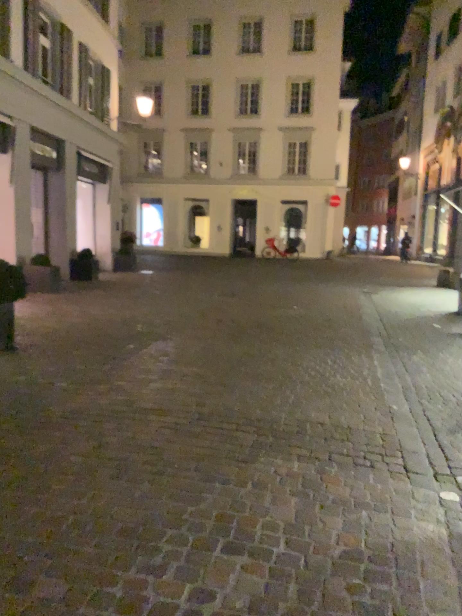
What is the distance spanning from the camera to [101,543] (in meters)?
2.21

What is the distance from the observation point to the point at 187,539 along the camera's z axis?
2254mm

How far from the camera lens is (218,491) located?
267 centimetres

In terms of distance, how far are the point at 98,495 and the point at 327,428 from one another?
65.4 inches

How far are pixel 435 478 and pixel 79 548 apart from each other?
1960 millimetres

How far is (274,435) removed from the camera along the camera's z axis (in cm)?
341

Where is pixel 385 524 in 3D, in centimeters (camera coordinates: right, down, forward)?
(74, 106, 245)

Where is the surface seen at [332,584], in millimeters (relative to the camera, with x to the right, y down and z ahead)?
(401, 1116, 2031)

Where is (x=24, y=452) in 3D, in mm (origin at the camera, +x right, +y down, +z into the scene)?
(-1230, 902, 3080)

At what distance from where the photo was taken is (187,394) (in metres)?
4.12

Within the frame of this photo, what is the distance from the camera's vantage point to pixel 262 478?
9.25 ft

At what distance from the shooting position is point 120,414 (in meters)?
3.69

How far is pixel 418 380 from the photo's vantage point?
479 cm

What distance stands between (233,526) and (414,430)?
182cm

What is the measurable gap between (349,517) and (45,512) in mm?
1446

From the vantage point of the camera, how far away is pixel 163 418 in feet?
11.9
